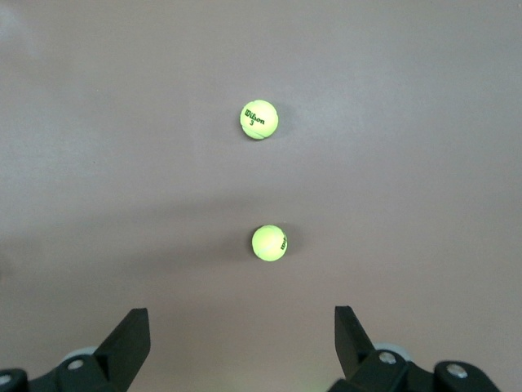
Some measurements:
0.57 meters forward along the gripper axis — would that still leave it short of the tennis ball near (258,118)? Answer: No.
How much left-right adjustment before the fingers are lined up with the tennis ball near (258,118)? Answer: 0.007 meters right.
